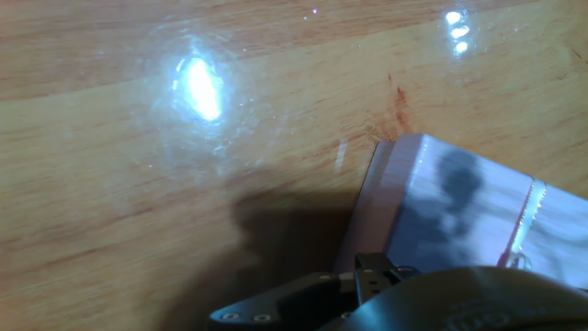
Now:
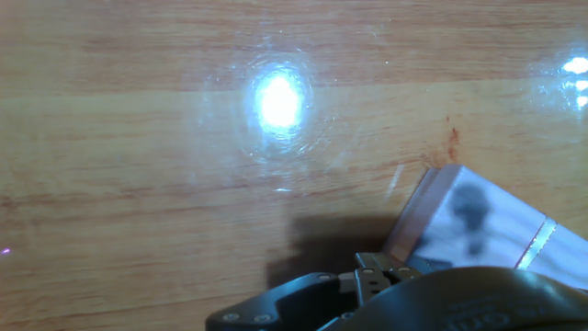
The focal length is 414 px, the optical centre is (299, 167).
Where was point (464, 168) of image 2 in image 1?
[426, 138]
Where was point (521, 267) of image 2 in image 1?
[516, 244]
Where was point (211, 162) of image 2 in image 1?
[97, 186]
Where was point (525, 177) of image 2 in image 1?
[487, 132]
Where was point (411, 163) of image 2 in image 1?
[356, 139]
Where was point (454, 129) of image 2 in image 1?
[399, 89]
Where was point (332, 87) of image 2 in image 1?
[241, 60]
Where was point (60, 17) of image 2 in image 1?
out of view
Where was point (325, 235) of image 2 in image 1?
[269, 250]
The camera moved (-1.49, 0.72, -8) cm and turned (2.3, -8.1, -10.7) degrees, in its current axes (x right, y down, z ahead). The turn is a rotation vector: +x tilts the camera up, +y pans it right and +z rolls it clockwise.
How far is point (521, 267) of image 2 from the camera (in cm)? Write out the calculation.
In image 1: (516, 244)
Lens distortion: small
Without the rotation = (516, 244) rotated by (-2.3, 8.1, 10.7) degrees = (577, 318)
Parallax in x = 577 - 521 = 56 px
Pixels from centre = 577 - 299 = 278 px
Depth = (focal length * move right - pixels from centre * move ahead) / parallax = (414 * (-1.49) - 278 * (-8)) / 56 = (-616.86 - (-2224)) / 56 = 1607.14 / 56 = 28.7 cm
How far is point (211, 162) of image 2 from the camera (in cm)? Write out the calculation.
In image 1: (97, 186)
Lens distortion: small
Without the rotation = (97, 186) rotated by (-2.3, 8.1, 10.7) degrees = (163, 171)
Parallax in x = 163 - 211 = -48 px
Pixels from centre = 163 - 299 = -136 px
Depth = (focal length * move right - pixels from centre * move ahead) / parallax = (414 * (-1.49) - (-136) * (-8)) / (-48) = (-616.86 - 1088) / (-48) = -1704.86 / (-48) = 35.5 cm
